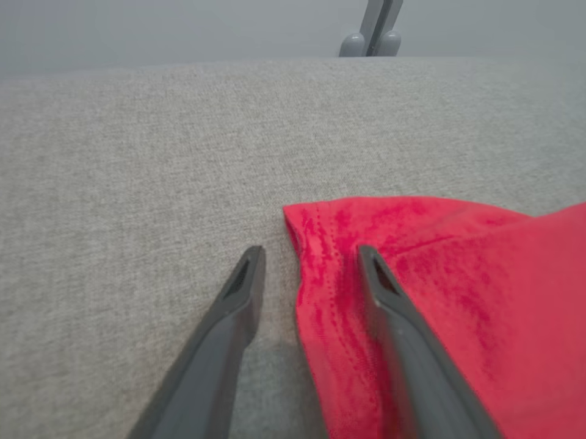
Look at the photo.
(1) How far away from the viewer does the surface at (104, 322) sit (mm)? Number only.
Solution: 94
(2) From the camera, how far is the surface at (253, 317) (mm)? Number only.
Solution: 88
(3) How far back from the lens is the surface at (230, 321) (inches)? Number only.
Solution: 3.0
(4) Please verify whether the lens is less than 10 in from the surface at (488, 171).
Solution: Yes
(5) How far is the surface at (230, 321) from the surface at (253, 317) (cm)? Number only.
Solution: 1.2
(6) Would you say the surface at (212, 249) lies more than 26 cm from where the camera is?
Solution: No
